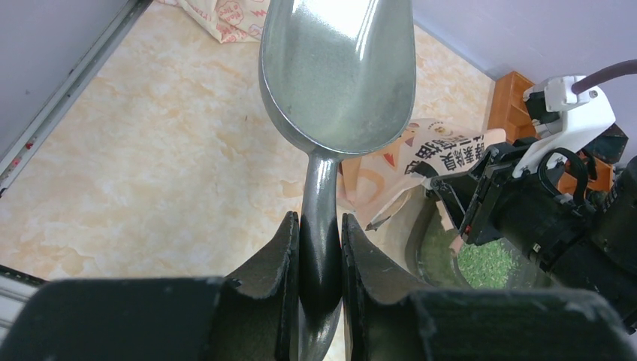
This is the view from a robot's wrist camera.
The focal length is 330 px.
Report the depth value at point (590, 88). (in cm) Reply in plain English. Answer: From where the picture was taken, point (590, 88) is about 22 centimetres away.
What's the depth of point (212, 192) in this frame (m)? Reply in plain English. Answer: Point (212, 192) sits 0.48 metres from the camera.
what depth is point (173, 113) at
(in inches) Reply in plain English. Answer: From the viewpoint of this photo, point (173, 113) is 19 inches away.
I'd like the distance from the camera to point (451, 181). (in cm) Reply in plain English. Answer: In camera coordinates, point (451, 181) has a depth of 34 centimetres.
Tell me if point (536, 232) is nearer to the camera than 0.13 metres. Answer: Nope
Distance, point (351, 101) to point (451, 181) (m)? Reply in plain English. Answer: A straight line from point (351, 101) to point (451, 181) would be 0.21 metres long.
